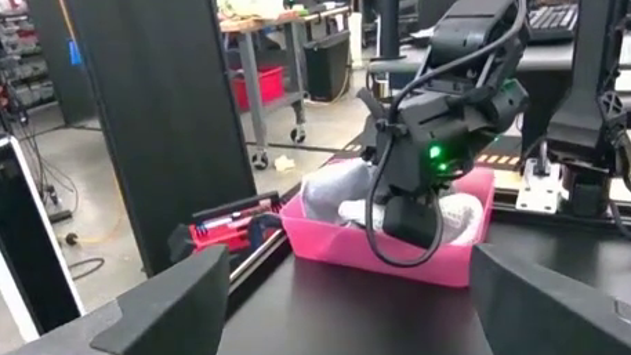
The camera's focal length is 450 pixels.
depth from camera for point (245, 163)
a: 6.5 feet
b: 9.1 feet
a
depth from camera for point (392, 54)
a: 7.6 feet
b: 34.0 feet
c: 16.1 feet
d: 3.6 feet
d
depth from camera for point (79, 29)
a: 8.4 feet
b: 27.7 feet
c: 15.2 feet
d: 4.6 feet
d
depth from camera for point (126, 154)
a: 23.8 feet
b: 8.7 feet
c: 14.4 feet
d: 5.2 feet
d
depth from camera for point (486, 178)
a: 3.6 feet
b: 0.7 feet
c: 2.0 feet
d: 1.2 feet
c
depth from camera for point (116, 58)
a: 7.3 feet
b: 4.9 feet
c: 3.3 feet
b
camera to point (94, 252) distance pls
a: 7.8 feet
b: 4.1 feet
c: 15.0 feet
a
